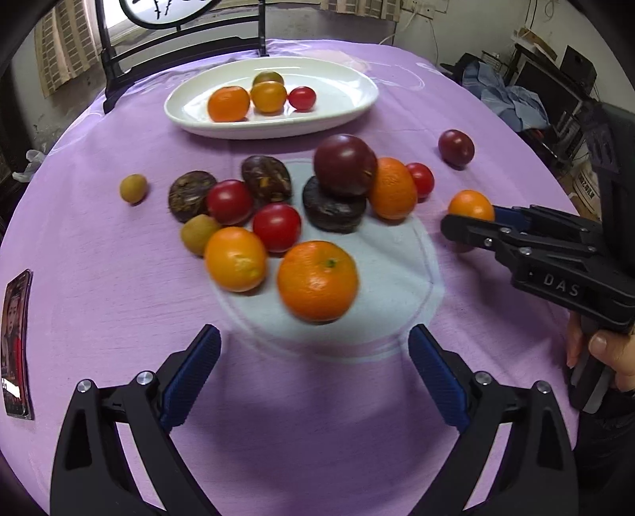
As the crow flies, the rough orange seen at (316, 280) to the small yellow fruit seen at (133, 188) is 17.3 centimetres.
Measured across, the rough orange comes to 4.1 centimetres.
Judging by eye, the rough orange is 11.3 centimetres from the camera.
